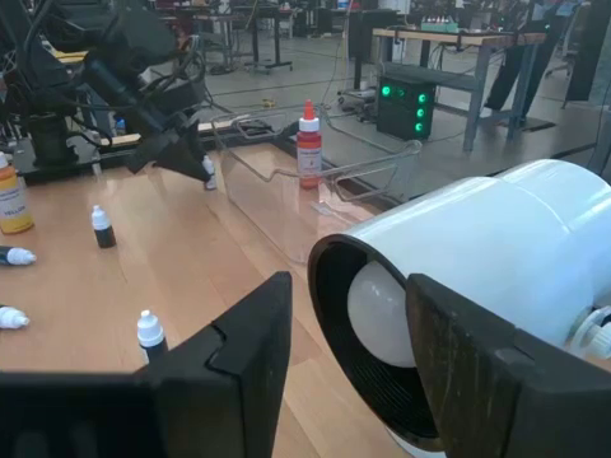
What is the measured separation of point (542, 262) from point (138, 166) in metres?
0.468

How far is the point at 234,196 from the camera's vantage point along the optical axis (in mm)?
553

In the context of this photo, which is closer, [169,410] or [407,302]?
[169,410]

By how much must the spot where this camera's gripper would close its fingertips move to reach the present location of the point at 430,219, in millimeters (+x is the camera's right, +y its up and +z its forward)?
(44, 23, 73)

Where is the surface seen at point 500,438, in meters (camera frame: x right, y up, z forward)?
(0.031, -0.033, 0.065)

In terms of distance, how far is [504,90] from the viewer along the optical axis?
3.496m

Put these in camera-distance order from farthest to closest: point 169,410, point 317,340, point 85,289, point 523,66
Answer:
point 523,66, point 85,289, point 317,340, point 169,410

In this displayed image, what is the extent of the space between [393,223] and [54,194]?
576mm

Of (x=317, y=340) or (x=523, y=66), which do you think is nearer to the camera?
(x=317, y=340)

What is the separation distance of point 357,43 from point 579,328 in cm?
409.7

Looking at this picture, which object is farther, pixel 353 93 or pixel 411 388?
pixel 353 93

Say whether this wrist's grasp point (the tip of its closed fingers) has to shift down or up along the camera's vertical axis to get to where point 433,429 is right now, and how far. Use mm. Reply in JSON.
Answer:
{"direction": "down", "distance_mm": 74}

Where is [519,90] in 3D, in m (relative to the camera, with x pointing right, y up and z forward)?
(1.807, 1.163, 3.422)

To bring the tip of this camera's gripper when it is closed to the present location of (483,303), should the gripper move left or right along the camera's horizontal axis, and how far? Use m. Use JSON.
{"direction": "right", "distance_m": 0.057}

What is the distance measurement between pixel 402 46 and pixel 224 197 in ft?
12.167

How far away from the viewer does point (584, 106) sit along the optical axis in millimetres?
4072

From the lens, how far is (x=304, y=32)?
13.984ft

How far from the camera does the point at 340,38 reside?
13.748 feet

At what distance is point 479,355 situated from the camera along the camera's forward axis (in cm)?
7.0

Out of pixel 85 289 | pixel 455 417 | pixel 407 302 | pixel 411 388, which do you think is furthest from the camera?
pixel 85 289

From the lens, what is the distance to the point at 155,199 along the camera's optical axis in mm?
570

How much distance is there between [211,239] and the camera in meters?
0.471

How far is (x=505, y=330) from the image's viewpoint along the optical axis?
73mm

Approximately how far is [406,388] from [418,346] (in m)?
0.131

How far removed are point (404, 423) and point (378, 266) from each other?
0.258 feet

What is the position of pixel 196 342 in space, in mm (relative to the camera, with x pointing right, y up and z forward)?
(-18, -18, 66)

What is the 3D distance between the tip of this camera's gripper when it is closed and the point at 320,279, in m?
0.113
